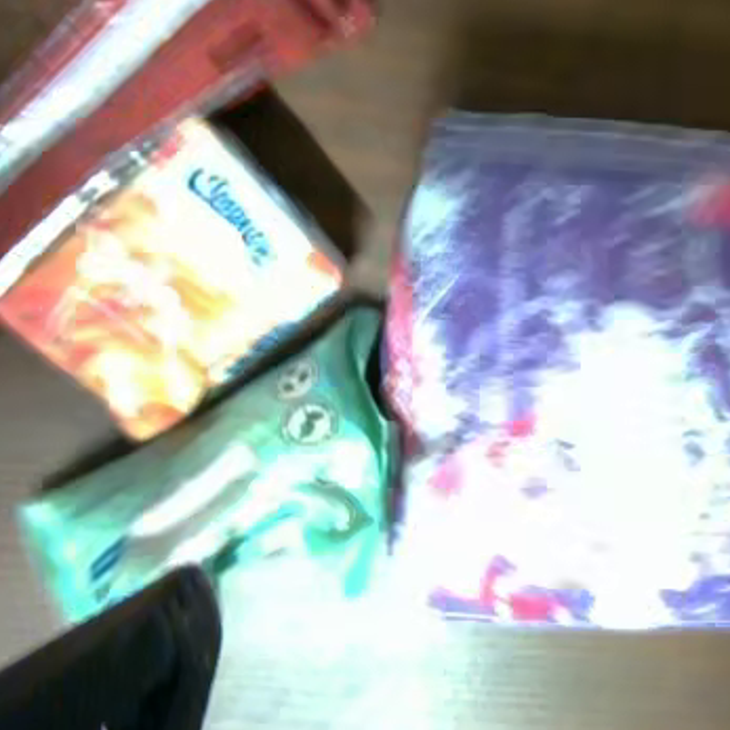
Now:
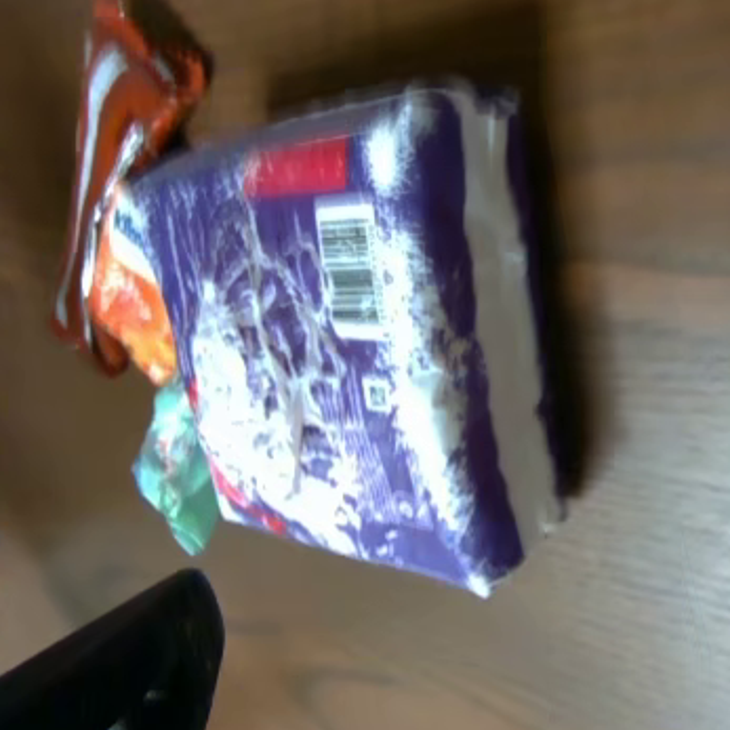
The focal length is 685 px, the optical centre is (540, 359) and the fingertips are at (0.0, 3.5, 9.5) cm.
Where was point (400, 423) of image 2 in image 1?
out of view
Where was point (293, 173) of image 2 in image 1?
out of view
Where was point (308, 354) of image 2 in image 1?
out of view
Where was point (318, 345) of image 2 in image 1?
out of view
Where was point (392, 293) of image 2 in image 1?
out of view
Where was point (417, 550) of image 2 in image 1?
out of view
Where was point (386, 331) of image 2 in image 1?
out of view
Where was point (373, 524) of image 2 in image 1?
[711, 580]
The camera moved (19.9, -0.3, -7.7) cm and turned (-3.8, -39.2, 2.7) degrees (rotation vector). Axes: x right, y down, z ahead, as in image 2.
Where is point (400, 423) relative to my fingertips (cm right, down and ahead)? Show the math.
Same point in image 1: out of view, so can't triangulate
Depth ≈ 16.9 cm
Right of the camera = (x − centre x) × depth / focal length = (400 − 540) × 16.9 / 685 = -3.5 cm
Down from the camera = (y − centre y) × depth / focal length = (423 − 359) × 16.9 / 685 = 1.6 cm
Offset = (right, down, depth) − fingertips = (-3.5, 1.6, 16.9) − (0.0, 3.5, 9.5) = (-3.5, -1.9, 7.4) cm
Would closing now pinch that exact spot? no
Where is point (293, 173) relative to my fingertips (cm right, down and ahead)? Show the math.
Same point in image 1: out of view, so can't triangulate
Depth ≈ 16.5 cm
Right of the camera = (x − centre x) × depth / focal length = (293 − 540) × 16.5 / 685 = -5.9 cm
Down from the camera = (y − centre y) × depth / focal length = (173 − 359) × 16.5 / 685 = -4.5 cm
Offset = (right, down, depth) − fingertips = (-5.9, -4.5, 16.5) − (0.0, 3.5, 9.5) = (-5.9, -8.0, 7.0) cm
Would closing now pinch that exact spot? no
